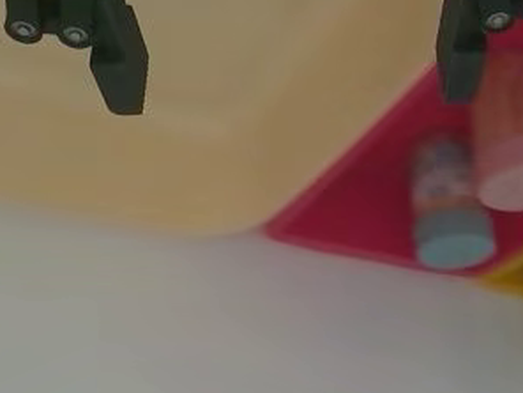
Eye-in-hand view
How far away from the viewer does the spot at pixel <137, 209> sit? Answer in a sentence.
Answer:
In this image, the depth of the spot at pixel <137, 209> is roughly 16.3 inches.
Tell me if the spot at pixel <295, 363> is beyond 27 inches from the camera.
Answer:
nope
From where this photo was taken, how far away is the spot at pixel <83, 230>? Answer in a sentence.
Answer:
Relative to the camera, the spot at pixel <83, 230> sits at a depth of 16.2 inches.
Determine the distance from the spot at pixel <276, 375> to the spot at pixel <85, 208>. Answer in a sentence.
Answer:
A string stretched from the spot at pixel <276, 375> to the spot at pixel <85, 208> would measure 6.0 inches.
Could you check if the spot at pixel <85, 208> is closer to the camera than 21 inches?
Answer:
yep
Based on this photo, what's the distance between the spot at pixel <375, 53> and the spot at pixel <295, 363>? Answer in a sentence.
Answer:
The segment joining the spot at pixel <375, 53> and the spot at pixel <295, 363> has a length of 8.2 inches.
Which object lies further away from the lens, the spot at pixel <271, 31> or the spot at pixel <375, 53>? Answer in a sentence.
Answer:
As for the spot at pixel <271, 31> and the spot at pixel <375, 53>, the farther away is the spot at pixel <271, 31>.
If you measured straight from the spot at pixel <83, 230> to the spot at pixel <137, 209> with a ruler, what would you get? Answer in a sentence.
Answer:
The direct distance between the spot at pixel <83, 230> and the spot at pixel <137, 209> works out to 1.3 inches.
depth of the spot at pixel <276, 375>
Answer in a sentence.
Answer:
The spot at pixel <276, 375> sits 16.8 inches from the camera.
